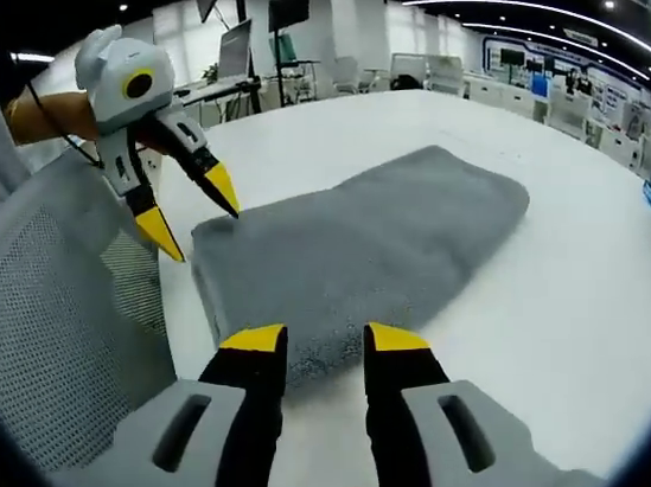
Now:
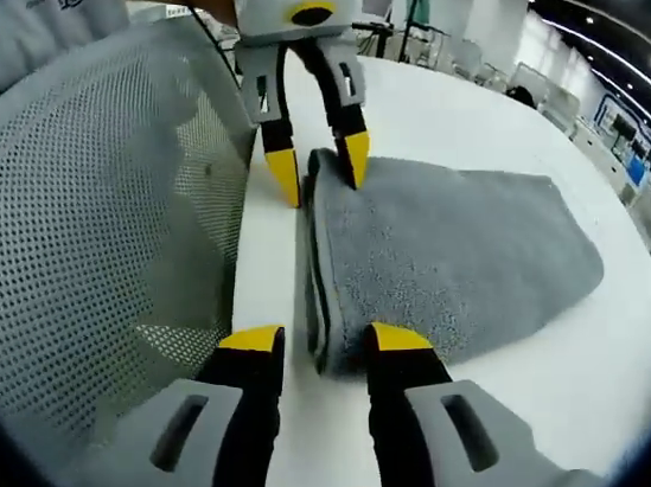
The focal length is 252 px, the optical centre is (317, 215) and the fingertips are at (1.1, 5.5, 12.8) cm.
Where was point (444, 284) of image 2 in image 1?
[333, 295]
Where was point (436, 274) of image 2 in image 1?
[324, 287]
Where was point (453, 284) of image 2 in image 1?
[344, 289]
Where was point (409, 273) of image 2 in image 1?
[296, 296]
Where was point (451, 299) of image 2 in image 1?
[344, 302]
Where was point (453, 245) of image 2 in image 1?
[336, 256]
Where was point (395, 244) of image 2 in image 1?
[278, 278]
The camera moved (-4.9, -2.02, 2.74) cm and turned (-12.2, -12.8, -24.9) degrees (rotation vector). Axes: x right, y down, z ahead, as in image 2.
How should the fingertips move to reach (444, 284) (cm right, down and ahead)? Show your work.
Same point in image 1: (333, 295)
Lens distortion: too large to triangulate
Estimated depth ≈ 14.6 cm
Right of the camera ≈ 8.3 cm
Down from the camera ≈ 4.5 cm
From the fingertips = (right, down, depth) - fingertips = (8.3, 4.5, 14.6) - (1.1, 5.5, 12.8) = (7.2, -1.0, 1.8) cm
Is that point where the fingertips would close? no
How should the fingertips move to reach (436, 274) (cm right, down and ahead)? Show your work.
Same point in image 1: (324, 287)
Lens distortion: too large to triangulate
Estimated depth ≈ 15.2 cm
Right of the camera ≈ 8.0 cm
Down from the camera ≈ 3.9 cm
From the fingertips = (right, down, depth) - fingertips = (8.0, 3.9, 15.2) - (1.1, 5.5, 12.8) = (6.9, -1.6, 2.4) cm
Is that point where the fingertips would close? no
